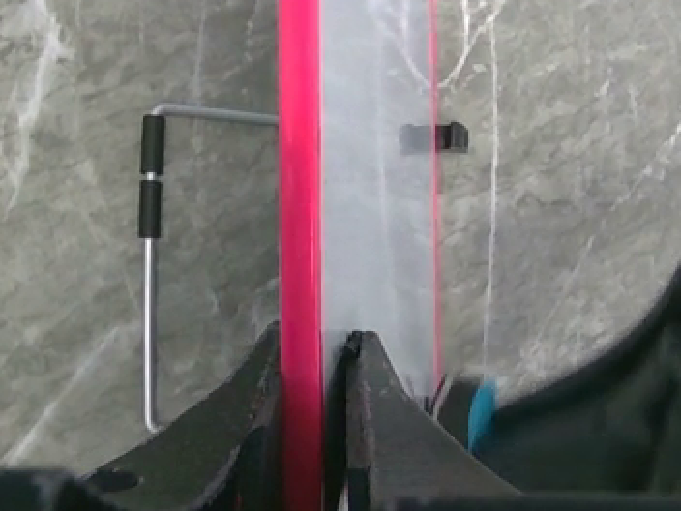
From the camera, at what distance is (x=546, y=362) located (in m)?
0.466

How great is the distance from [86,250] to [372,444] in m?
0.279

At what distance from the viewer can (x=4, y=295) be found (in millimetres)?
324

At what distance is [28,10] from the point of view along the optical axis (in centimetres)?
33.3

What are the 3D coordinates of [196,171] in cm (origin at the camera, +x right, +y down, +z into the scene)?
(-6.9, -4.0, 36.6)

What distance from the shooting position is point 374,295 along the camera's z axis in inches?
6.77

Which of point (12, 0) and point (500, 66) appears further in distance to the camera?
point (500, 66)

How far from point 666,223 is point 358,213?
435 mm

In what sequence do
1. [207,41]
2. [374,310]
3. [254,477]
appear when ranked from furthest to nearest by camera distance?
[207,41] → [374,310] → [254,477]

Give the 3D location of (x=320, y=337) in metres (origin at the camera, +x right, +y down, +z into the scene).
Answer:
(-0.003, 0.012, 0.115)

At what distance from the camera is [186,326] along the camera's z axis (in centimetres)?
36.1

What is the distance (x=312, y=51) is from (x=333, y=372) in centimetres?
5.1

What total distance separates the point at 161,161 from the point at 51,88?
5.7cm

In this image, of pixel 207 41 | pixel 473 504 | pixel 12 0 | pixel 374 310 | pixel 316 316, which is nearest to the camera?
pixel 473 504

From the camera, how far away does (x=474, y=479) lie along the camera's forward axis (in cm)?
7.8

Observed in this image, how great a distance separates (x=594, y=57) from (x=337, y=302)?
1.406 feet

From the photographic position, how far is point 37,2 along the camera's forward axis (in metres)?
0.335

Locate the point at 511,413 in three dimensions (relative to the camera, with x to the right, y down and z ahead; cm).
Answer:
(7.3, 6.7, 32.0)

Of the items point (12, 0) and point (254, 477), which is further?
point (12, 0)

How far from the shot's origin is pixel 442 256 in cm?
43.1

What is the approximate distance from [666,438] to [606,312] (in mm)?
247

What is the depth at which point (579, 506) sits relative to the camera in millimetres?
34

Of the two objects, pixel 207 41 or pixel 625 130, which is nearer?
pixel 207 41
